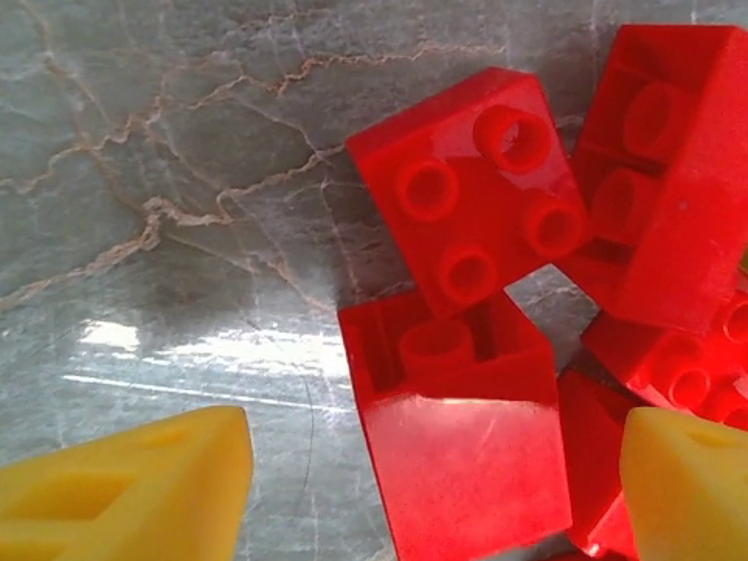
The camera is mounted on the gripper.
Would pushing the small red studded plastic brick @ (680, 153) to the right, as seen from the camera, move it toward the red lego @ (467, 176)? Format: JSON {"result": "no"}
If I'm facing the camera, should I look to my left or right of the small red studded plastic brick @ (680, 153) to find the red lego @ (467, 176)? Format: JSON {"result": "right"}
